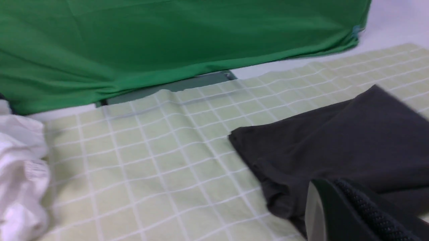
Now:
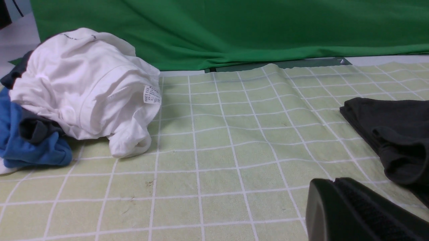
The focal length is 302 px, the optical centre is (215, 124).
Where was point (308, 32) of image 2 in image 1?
[194, 52]
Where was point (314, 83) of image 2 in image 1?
[205, 106]
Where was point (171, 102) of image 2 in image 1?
[62, 156]
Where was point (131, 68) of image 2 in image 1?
[5, 146]
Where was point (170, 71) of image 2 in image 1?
[56, 110]
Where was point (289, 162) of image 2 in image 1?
[188, 212]
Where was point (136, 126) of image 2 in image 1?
[25, 212]
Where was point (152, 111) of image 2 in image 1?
[41, 184]
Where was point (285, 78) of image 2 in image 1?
[177, 105]
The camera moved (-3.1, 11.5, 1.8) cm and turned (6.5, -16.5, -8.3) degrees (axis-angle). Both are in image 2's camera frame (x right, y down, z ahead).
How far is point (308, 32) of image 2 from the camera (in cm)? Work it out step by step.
Match in image 1: (194, 52)
Lens distortion: small
Without the rotation = (194, 52) rotated by (-6.5, 16.5, 8.3) degrees = (290, 90)
Parallax in y = 90 - 32 = 58 px
Pixels from centre = 90 - 124 = -34 px
Depth = (focal length × move down - pixels from centre × move ahead) / parallax = (302 × 11.5 - (-34) × 1.8) / 58 = (3473 - (-61.2)) / 58 = 3534.2 / 58 = 60.9 cm
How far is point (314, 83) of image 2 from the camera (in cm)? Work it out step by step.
Match in image 1: (205, 106)
Lens distortion: small
Without the rotation = (205, 106) rotated by (-6.5, 16.5, 8.3) degrees = (294, 146)
Parallax in y = 146 - 83 = 63 px
Pixels from centre = 146 - 124 = 22 px
Depth = (focal length × move down - pixels from centre × move ahead) / parallax = (302 × 11.5 - 22 × 1.8) / 63 = (3473 - 39.6) / 63 = 3433.4 / 63 = 54.5 cm
